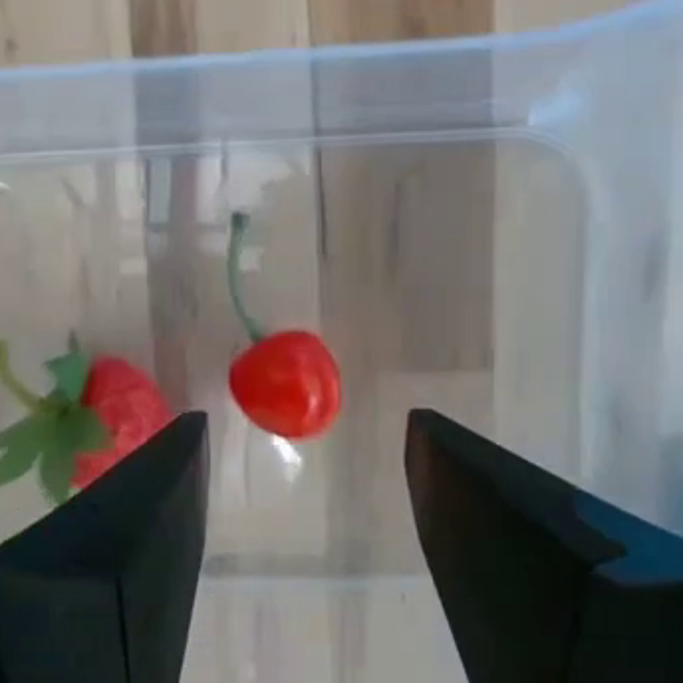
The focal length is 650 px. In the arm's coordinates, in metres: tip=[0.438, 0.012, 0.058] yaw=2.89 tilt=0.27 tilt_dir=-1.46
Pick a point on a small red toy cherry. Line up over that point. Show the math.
Small red toy cherry: at (284, 382)
Where the gripper would land: (318, 381)
Error right in the picture ≈ -0.008 m
Error up in the picture ≈ -0.001 m
Picture right, in the arm's axes = (cos(yaw), sin(yaw)) = (cos(2.89), sin(2.89)) = (-0.969, 0.249)
Picture up, in the arm's axes = (-sin(yaw), cos(yaw)) = (-0.249, -0.969)
Move = error right × picture right + error up × picture up = -0.008 × (-0.969, 0.249) + (-0.001) × (-0.249, -0.969) = (0.008, -0.001) m
Target = tip + move = (0.438, 0.012) + (0.008, -0.001) = (0.446, 0.011) m
Distance to move = √(0.008² + (-0.001)²) = 0.008 m
Already lined up (within 0.02 m)? 0.008 < 0.02, so yes
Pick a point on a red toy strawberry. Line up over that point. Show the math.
Red toy strawberry: at (120, 413)
Where the gripper would land: (318, 381)
Error right in the picture ≈ -0.051 m
Error up in the picture ≈ -0.011 m
Picture right, in the arm's axes = (cos(yaw), sin(yaw)) = (cos(2.89), sin(2.89)) = (-0.969, 0.249)
Picture up, in the arm's axes = (-sin(yaw), cos(yaw)) = (-0.249, -0.969)
Move = error right × picture right + error up × picture up = -0.051 × (-0.969, 0.249) + (-0.011) × (-0.249, -0.969) = (0.052, -0.002) m
Target = tip + move = (0.438, 0.012) + (0.052, -0.002) = (0.490, 0.010) m
Distance to move = √(0.052² + (-0.002)²) = 0.052 m
Already lined up (within 0.02 m)? 0.052 ≥ 0.02, so no
